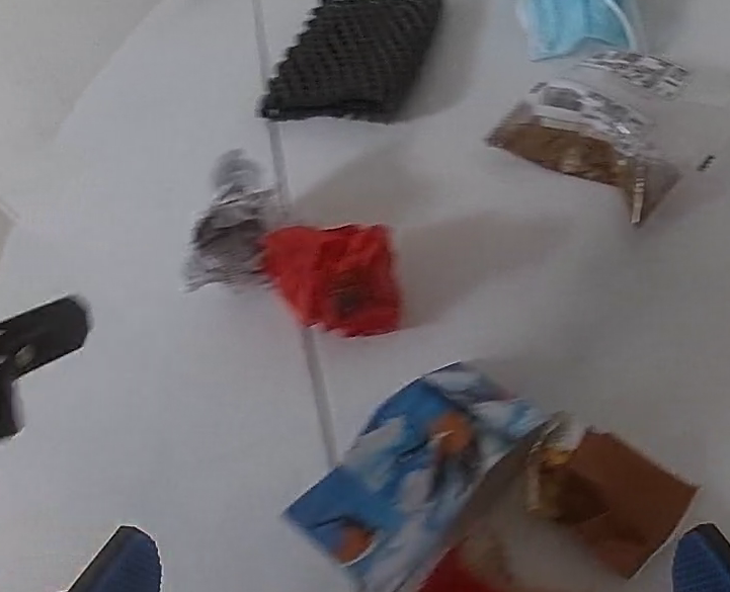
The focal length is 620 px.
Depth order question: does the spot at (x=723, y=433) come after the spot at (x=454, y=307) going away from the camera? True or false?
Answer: False.
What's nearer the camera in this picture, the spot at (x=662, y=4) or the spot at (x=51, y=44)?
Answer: spot at (x=662, y=4)
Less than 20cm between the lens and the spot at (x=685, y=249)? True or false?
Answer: False.
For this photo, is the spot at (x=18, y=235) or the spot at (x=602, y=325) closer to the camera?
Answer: spot at (x=602, y=325)
